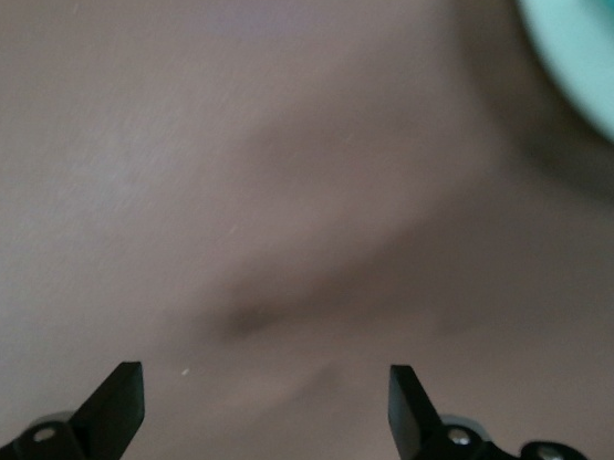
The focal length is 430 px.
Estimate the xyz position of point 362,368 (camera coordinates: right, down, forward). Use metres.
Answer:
(0.025, 0.063, 0.197)

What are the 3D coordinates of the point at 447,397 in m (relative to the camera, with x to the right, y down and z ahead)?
(0.065, 0.077, 0.200)

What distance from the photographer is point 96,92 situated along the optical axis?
0.562 feet

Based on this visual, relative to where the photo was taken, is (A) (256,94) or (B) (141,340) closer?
(A) (256,94)

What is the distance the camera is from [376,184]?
179 millimetres

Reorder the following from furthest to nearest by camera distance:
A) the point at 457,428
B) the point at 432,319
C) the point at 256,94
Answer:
the point at 432,319 → the point at 256,94 → the point at 457,428

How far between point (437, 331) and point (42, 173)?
0.185m

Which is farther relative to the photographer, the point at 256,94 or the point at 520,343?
the point at 520,343

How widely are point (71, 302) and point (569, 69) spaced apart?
0.220m

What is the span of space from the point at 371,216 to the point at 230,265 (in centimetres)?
6.4

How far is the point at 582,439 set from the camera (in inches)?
8.04

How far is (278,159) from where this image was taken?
17.7 cm

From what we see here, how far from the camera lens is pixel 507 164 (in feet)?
0.577

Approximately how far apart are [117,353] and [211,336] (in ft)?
0.148

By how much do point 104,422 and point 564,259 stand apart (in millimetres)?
185

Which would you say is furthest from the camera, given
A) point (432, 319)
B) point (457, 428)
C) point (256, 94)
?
point (432, 319)

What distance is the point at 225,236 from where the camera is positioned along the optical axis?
0.184 metres

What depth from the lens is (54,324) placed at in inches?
7.60

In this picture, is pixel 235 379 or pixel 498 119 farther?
pixel 235 379

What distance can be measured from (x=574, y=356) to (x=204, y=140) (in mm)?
189

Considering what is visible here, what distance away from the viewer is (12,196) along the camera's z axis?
181 mm

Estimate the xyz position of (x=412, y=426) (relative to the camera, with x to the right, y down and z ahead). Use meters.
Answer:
(0.029, 0.054, 0.120)

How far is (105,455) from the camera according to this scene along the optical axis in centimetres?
12.1
